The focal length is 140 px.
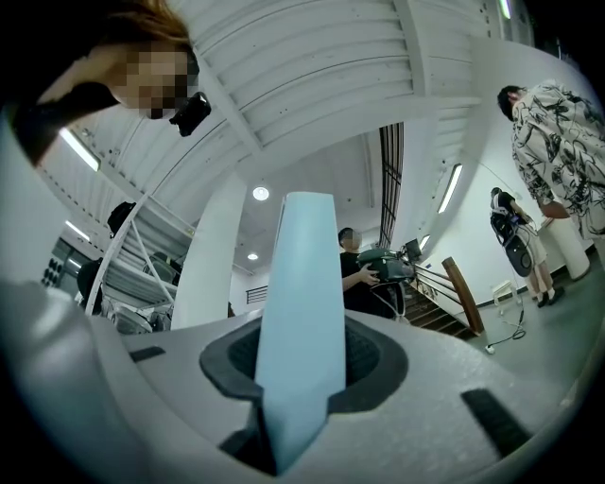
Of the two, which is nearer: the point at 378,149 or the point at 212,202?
the point at 212,202

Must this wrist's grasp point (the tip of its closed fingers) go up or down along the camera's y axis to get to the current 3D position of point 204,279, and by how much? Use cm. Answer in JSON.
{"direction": "down", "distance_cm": 18.7}

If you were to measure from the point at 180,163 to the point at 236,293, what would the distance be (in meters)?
7.637

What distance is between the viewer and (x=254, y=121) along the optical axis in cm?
120.8

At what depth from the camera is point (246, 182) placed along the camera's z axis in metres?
1.548

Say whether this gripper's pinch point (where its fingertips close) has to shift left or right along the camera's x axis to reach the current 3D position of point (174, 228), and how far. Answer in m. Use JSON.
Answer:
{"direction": "left", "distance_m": 1.012}

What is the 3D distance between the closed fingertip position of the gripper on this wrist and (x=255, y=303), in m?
8.557

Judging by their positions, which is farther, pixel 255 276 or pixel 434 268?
pixel 255 276

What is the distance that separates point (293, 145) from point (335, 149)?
177.43 inches

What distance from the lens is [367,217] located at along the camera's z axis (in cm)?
719.8

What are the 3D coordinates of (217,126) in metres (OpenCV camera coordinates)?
(-0.929, -1.198, 1.148)

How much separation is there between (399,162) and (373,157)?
11.614 ft

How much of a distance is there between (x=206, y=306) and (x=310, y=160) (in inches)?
224.06

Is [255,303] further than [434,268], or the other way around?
[255,303]

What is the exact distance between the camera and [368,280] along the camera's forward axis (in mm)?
934

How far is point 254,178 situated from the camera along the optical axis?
1.535m

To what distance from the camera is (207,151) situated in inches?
52.37

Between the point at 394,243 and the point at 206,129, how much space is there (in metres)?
4.777

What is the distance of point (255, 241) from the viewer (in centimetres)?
747.7

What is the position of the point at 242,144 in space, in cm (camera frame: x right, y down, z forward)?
(-70.9, -107.0, 137.5)

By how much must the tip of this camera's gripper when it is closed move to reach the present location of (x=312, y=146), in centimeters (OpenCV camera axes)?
(8.8, -101.5, 123.1)

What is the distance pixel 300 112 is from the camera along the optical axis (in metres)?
1.200

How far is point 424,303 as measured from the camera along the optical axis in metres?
2.319

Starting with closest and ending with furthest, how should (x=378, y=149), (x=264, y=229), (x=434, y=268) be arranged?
(x=434, y=268), (x=378, y=149), (x=264, y=229)

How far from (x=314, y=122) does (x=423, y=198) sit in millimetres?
2437

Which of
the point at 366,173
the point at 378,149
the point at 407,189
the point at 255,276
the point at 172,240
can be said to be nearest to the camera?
the point at 172,240

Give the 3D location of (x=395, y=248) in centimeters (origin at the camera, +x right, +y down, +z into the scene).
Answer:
(274.6, 31.0, 386.8)
